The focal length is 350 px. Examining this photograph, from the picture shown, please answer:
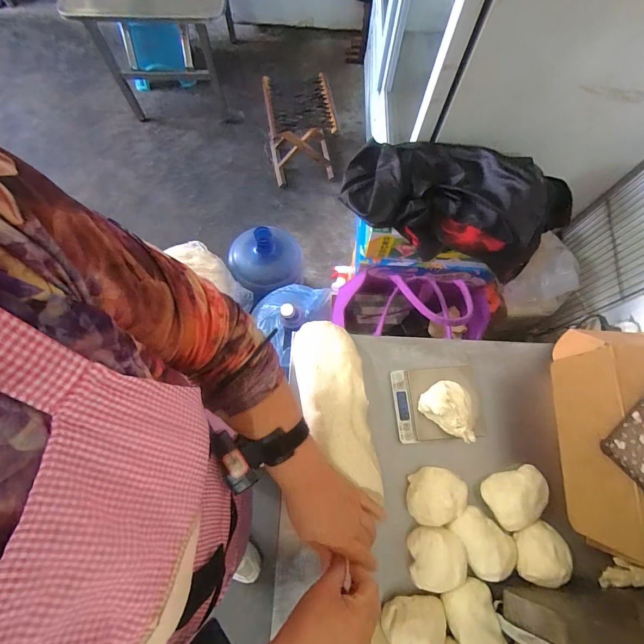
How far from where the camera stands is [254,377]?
367mm

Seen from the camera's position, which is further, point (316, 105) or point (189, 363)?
point (316, 105)

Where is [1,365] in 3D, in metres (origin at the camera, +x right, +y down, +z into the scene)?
(-0.152, 0.021, 0.166)

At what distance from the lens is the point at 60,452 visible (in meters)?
0.185

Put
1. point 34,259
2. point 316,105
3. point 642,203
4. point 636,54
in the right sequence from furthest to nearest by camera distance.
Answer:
point 316,105, point 642,203, point 636,54, point 34,259

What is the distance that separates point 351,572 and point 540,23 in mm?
852

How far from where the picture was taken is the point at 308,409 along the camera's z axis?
18.73 inches

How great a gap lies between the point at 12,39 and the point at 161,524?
2.745 metres

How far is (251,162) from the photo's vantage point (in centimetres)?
160.4

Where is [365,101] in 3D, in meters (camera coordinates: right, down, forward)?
(0.234, -1.180, 1.873)

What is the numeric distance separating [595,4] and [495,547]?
2.628ft

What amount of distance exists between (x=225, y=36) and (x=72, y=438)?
224.3 centimetres

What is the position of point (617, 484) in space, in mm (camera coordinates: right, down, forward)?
(350, 193, 415)

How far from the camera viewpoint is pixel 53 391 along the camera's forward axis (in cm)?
18.2

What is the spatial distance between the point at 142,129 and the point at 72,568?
1.955m

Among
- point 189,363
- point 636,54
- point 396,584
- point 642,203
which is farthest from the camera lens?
point 642,203

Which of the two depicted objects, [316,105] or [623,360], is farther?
[316,105]

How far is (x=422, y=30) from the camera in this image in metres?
1.555

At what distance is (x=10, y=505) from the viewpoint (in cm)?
16.7

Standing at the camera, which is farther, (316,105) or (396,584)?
(316,105)

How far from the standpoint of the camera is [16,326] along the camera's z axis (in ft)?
0.558

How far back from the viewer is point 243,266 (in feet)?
3.585

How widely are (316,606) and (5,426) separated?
12.78 inches
